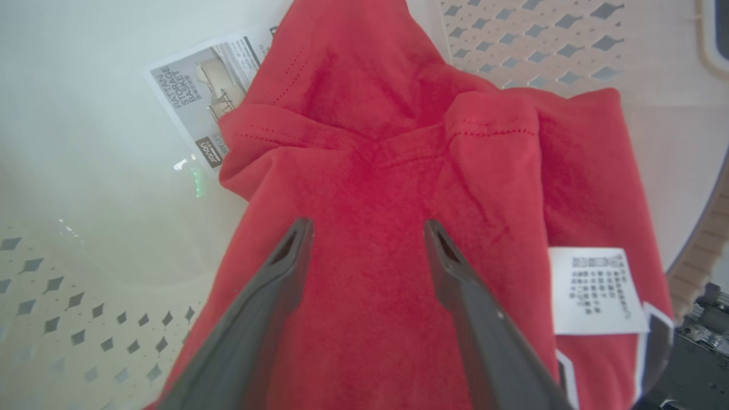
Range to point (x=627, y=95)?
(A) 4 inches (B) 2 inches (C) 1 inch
(A) 4 inches
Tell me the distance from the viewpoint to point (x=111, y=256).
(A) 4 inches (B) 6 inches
(B) 6 inches
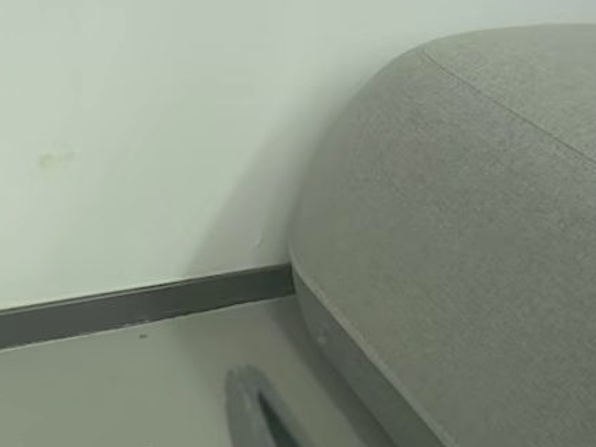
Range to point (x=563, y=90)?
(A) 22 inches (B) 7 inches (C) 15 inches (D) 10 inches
(A) 22 inches
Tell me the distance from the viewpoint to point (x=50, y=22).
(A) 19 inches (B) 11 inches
(A) 19 inches
